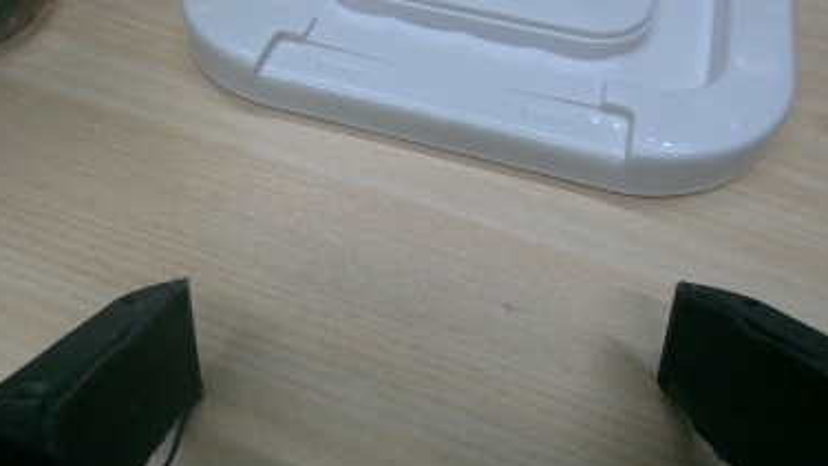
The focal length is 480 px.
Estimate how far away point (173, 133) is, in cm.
12.6
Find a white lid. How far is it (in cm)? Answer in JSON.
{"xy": [493, 67], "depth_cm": 12.8}
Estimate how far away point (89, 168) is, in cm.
12.1
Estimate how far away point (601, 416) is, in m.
0.093
